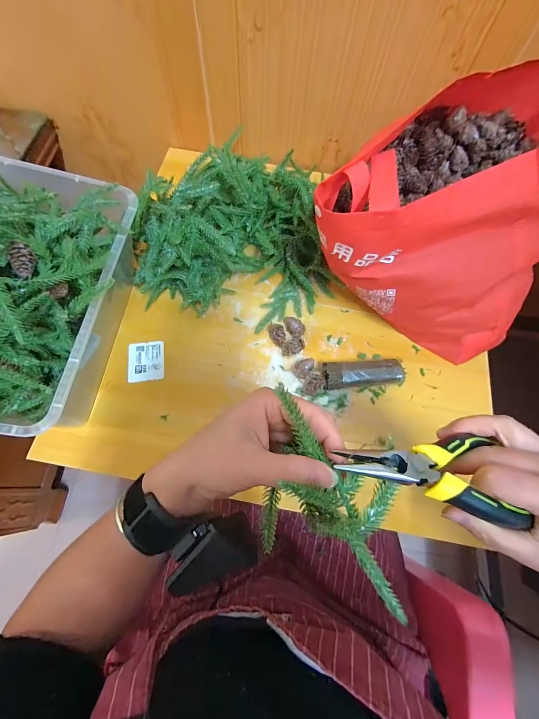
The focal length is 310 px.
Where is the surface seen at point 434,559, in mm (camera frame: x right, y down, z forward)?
(421, 509, 775)

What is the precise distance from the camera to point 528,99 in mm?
399

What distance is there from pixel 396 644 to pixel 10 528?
0.742 m

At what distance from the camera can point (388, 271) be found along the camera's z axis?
36.2 centimetres

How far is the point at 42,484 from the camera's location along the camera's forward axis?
721 mm

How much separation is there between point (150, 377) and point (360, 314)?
32.9 cm

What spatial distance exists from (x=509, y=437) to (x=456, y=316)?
0.232 meters

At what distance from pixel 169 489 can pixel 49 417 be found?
0.467 ft

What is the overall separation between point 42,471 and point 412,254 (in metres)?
0.876

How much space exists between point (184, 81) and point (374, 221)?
1.534 feet

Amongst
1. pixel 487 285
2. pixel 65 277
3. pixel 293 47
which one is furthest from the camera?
pixel 293 47

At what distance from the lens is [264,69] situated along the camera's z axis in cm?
47.9

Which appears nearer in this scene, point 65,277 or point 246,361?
point 65,277

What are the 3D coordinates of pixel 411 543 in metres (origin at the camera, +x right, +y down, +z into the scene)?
(0.383, 0.498, 0.823)

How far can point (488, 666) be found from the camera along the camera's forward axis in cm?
32.5

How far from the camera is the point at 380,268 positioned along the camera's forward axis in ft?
1.174

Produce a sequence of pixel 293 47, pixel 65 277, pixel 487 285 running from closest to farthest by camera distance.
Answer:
pixel 65 277, pixel 487 285, pixel 293 47

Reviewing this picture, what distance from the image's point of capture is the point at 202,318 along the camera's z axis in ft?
1.530

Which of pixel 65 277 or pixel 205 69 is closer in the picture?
pixel 65 277

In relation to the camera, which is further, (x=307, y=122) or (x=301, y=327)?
(x=307, y=122)

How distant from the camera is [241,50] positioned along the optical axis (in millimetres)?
462

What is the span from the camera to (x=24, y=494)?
0.667m

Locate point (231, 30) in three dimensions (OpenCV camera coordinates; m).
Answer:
(-0.054, -0.474, 0.444)
